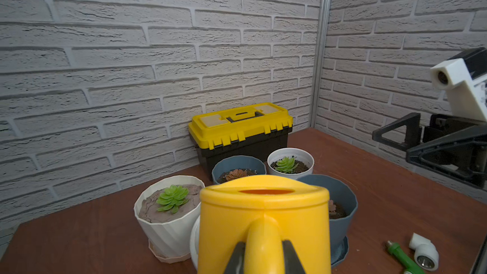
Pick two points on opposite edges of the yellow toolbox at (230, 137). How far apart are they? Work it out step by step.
Physical span ≈ 34.7 cm
Edges: (196, 147), (292, 122)
Apparent span = √((292 - 196)² + (147 - 122)²) = 99 px
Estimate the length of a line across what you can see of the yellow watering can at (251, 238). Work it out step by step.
Physical span ≈ 6.5 cm
Edges: (199, 238), (329, 238)
Apparent span = 329 - 199 = 130 px
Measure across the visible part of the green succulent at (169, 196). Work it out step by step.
Physical span ≈ 4.5 cm
Edges: (164, 191), (179, 206)
Apparent span = √((179 - 164)² + (206 - 191)²) = 21 px
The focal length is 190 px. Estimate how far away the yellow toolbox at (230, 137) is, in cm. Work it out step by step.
Depth = focal length · physical span / apparent span = 190 · 34.7 / 99 = 66.6 cm
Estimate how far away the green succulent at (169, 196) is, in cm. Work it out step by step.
Depth = focal length · physical span / apparent span = 190 · 4.5 / 21 = 40.7 cm
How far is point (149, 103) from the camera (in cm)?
61.2
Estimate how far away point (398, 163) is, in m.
0.778
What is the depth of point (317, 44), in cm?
93.5
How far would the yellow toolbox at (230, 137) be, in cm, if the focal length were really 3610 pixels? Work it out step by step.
Depth = focal length · physical span / apparent span = 3610 · 34.7 / 99 = 1265.3 cm
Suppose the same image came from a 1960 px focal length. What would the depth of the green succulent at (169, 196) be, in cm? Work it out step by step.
Depth = focal length · physical span / apparent span = 1960 · 4.5 / 21 = 420.0 cm
